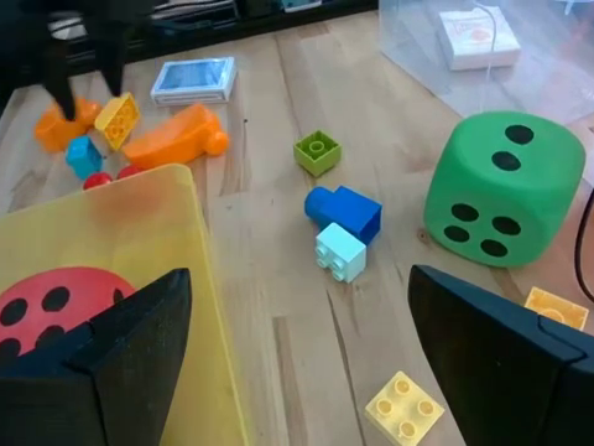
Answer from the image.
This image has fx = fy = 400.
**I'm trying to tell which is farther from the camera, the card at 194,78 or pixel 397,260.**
The card at 194,78.

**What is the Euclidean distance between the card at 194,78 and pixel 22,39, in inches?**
About 9.0 in.

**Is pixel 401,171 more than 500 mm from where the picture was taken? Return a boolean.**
False

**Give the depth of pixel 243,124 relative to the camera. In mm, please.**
About 437 mm.

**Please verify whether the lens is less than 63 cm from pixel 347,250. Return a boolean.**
True

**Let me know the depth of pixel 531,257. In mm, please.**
About 277 mm.

